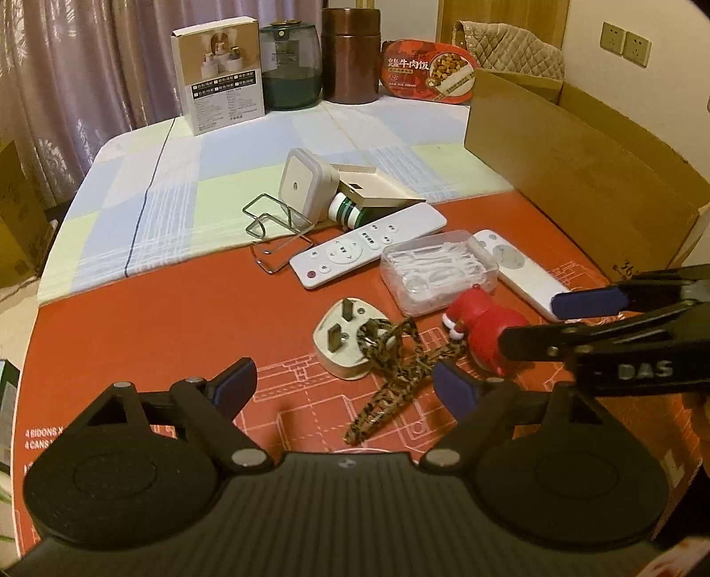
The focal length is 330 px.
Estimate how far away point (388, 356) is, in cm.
20.1
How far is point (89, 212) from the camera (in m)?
0.340
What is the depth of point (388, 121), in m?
0.499
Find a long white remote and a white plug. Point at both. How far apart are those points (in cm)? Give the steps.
Long white remote: pixel (358, 247), depth ≈ 27.8 cm
White plug: pixel (338, 353), depth ≈ 20.3 cm
Gap in the image plane ≈ 7.5 cm
Depth gap = 27.8 − 20.3 = 7.5 cm
Total distance = √(gap in the image plane² + depth gap²) = √(7.5² + 7.5²) = 10.6 cm
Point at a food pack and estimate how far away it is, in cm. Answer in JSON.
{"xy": [417, 69], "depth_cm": 54.9}
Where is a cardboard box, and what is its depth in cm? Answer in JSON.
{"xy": [215, 57], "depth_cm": 39.7}
